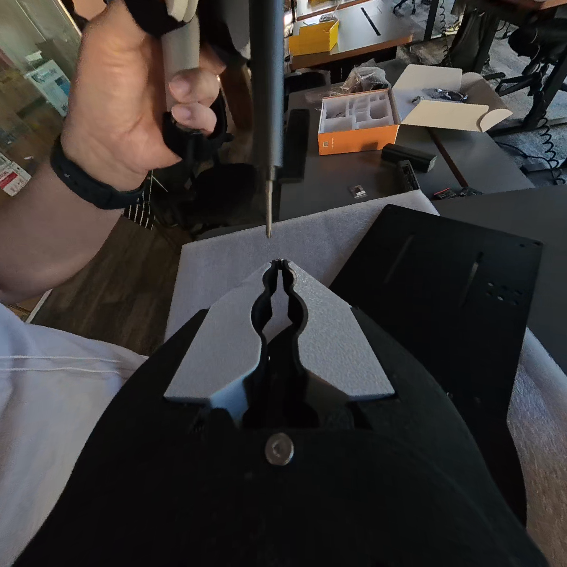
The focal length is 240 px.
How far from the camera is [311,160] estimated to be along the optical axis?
38.66 inches

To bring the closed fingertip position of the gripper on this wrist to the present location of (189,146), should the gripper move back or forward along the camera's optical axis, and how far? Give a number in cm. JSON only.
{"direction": "forward", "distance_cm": 3.0}

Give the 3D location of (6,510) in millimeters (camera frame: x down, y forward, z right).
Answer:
(128, 134, -156)

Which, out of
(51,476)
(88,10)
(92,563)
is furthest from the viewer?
(88,10)

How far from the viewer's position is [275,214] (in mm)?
1196

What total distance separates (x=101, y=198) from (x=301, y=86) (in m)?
2.445

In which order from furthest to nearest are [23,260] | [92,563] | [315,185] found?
[315,185] → [23,260] → [92,563]

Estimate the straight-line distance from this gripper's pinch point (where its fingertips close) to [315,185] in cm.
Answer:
82.4

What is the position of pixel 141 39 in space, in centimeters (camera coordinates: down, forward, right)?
(-14.8, 14.4, -8.6)

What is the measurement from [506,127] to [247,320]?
2.785 meters

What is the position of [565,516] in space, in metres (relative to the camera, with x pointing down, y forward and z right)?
(0.113, 0.116, 0.137)

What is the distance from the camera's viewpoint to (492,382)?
146mm

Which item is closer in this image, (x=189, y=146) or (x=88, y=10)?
(x=189, y=146)

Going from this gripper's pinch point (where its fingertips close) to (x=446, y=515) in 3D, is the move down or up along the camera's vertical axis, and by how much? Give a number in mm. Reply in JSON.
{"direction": "down", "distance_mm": 54}

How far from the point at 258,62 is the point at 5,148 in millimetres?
2795

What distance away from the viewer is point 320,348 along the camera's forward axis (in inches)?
3.09

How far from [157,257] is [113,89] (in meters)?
2.001

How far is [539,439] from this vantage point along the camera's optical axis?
0.132 meters

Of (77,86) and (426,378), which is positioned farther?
(77,86)

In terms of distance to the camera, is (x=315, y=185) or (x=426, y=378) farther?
(x=315, y=185)

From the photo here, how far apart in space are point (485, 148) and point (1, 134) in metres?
2.995

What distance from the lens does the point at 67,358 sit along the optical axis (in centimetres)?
20.8

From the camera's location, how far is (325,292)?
104 mm

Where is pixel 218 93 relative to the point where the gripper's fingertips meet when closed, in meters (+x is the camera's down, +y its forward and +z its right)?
(-0.136, 0.034, -0.050)

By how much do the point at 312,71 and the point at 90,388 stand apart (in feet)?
9.015

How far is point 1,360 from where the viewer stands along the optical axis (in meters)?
0.172

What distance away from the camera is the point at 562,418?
0.442ft
